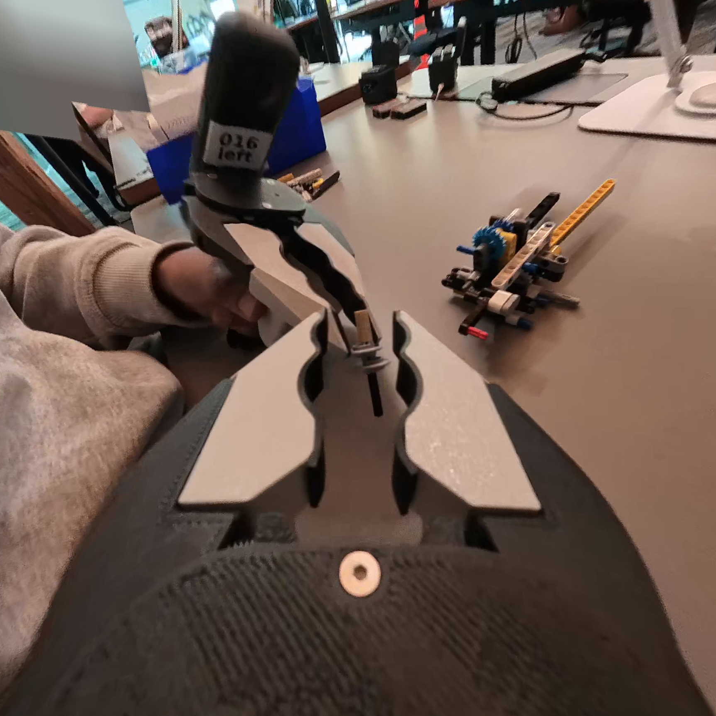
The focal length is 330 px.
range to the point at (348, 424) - 21.3 centimeters
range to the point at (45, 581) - 14.7 centimeters
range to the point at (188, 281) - 25.5 centimeters
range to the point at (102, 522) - 6.2 centimeters
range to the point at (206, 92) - 18.2 centimeters
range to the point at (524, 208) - 31.0 centimeters
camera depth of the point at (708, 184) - 26.1 centimeters
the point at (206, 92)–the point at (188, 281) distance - 12.5 centimeters
